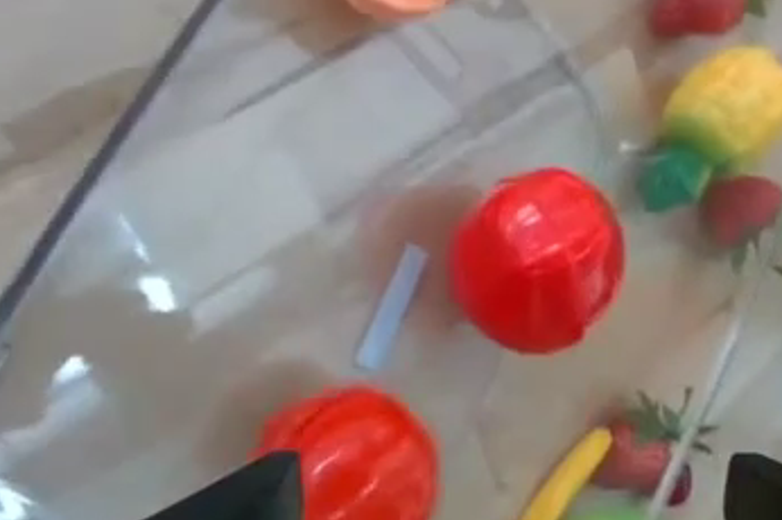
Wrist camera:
In this image, is the red strawberry at (699, 7) less than 20 cm from the tips of the fingers?
no
